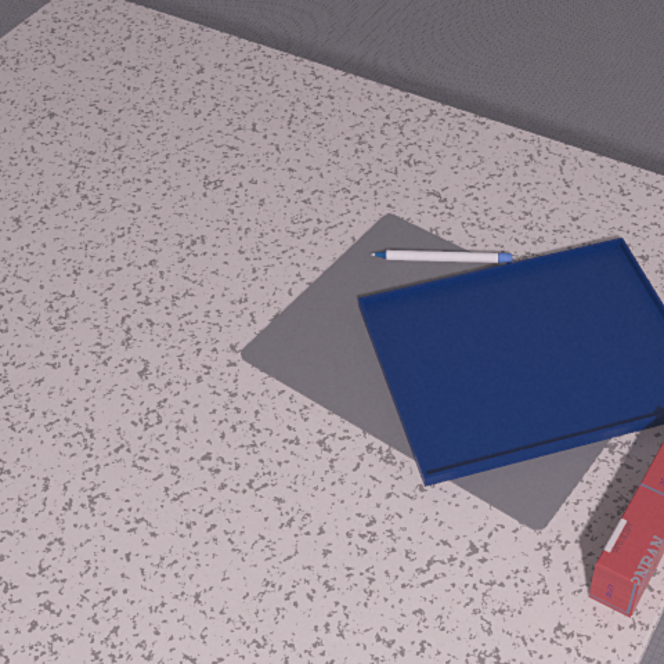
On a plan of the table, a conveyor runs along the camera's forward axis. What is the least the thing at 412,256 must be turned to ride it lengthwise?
80°.

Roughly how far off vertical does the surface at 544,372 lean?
90°.

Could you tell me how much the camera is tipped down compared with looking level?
49°.

